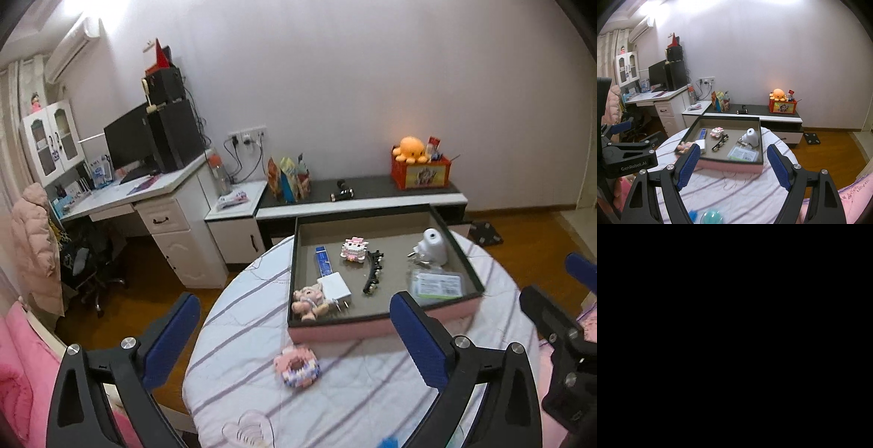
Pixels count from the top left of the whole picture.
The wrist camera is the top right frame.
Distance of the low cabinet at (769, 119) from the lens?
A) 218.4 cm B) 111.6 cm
B) 111.6 cm
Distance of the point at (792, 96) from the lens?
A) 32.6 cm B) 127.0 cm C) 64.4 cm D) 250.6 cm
B) 127.0 cm
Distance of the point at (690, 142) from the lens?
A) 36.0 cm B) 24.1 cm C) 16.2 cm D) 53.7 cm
A) 36.0 cm
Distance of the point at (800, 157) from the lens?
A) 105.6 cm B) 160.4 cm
A) 105.6 cm
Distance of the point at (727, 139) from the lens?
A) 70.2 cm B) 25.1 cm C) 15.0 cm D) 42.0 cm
D) 42.0 cm
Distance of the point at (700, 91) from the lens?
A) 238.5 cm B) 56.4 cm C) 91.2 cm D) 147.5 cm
D) 147.5 cm
